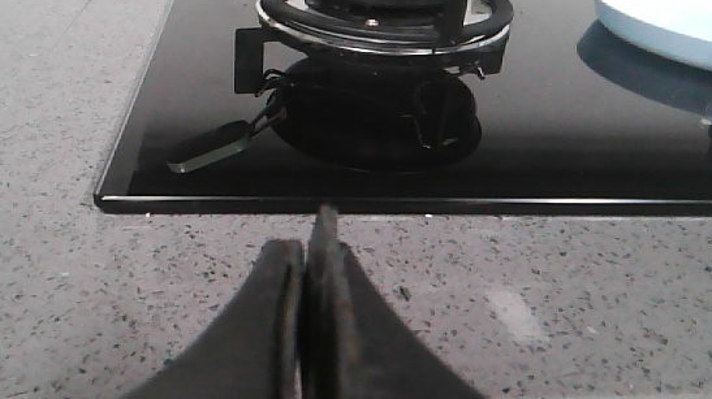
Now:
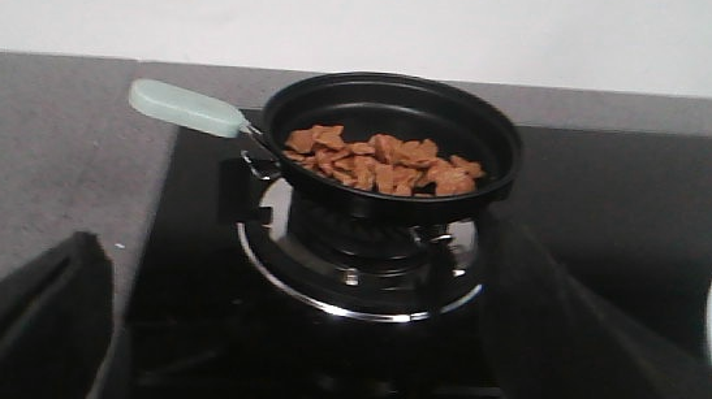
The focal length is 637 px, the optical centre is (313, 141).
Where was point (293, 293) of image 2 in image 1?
[316, 39]
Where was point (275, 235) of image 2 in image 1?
[293, 5]
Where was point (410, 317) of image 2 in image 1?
[433, 51]
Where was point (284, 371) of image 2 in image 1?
[314, 80]
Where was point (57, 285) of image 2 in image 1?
on the gripper
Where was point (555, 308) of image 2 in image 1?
on the gripper
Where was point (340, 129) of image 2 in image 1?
out of view
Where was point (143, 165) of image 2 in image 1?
out of view
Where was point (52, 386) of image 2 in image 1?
on the gripper
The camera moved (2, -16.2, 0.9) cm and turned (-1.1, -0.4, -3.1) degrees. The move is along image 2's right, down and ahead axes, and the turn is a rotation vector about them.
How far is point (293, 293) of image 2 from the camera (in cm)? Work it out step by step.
Match in image 1: (316, 39)
Lens distortion: small
Corrected for the turn = (316, 39) rotated by (1.1, 0.4, 3.1) degrees = (326, 27)
Disparity in y = 27 - 293 = -266 px
Pixels from centre = 27 - 141 = -114 px
Depth = (focal length * move down - pixels from centre * move ahead) / disparity = (637 * (-16.2) - (-114) * 0.9) / (-266) = (-10319.4 - (-102.6)) / (-266) = -10216.8 / (-266) = 38.4 cm
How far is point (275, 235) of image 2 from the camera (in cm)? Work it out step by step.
Match in image 1: (293, 5)
Lens distortion: small
Corrected for the turn = (293, 5) rotated by (1.1, 0.4, 3.1) degrees = (305, -9)
Disparity in y = -9 - 235 = -244 px
Pixels from centre = -9 - 141 = -150 px
Depth = (focal length * move down - pixels from centre * move ahead) / disparity = (637 * (-16.2) - (-150) * 0.9) / (-244) = (-10319.4 - (-135)) / (-244) = -10184.4 / (-244) = 41.7 cm
